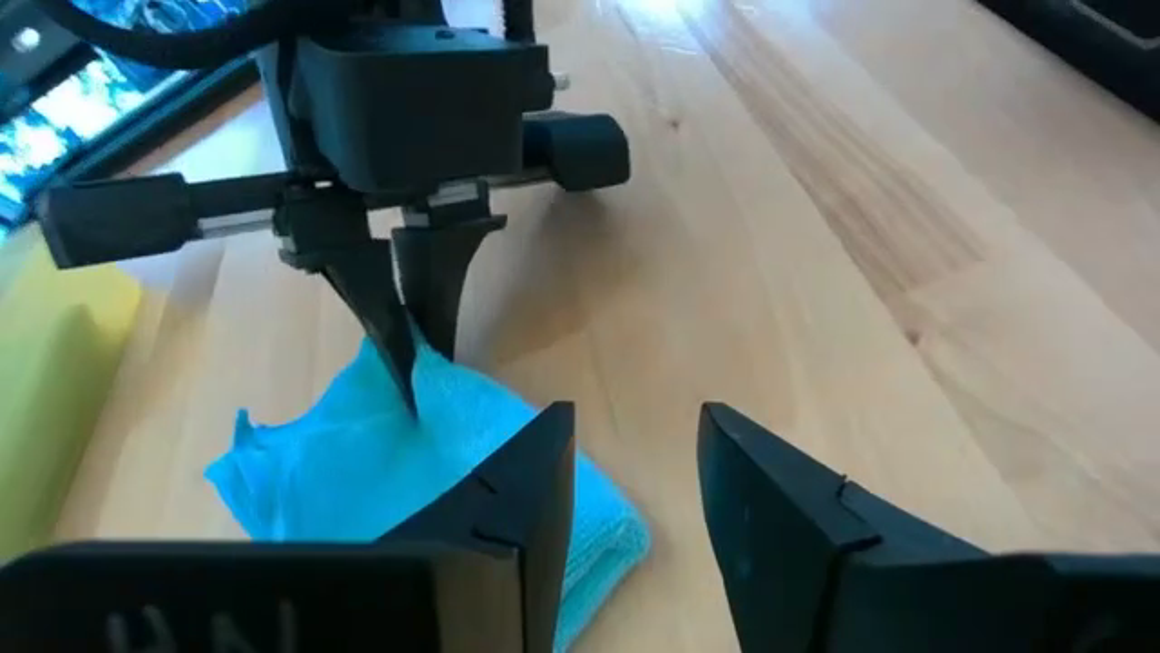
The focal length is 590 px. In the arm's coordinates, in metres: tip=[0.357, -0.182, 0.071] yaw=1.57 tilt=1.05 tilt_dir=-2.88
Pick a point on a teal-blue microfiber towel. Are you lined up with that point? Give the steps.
Teal-blue microfiber towel: pixel (323, 477)
Where the gripper would land, going straight down: (730, 546)
Offset right in the image: about -0.143 m
Offset up in the image: about 0.037 m
Image right, in the arm's axes = (cos(yaw), sin(yaw)) = (cos(1.57), sin(1.57)) = (0.001, 1.000)
Image up, in the arm's axes = (-sin(yaw), cos(yaw)) = (-1.000, 0.001)
Move = offset right * image right + offset up * image up = -0.143 * (0.001, 1.000) + 0.037 * (-1.000, 0.001) = (-0.037, -0.143) m
Target = tip + move = (0.357, -0.182) + (-0.037, -0.143) = (0.320, -0.325) m
Distance to move = sqrt((-0.037)^2 + (-0.143)^2) = 0.148 m
Lined up (within 0.02 m)? 0.148 >= 0.02, so no
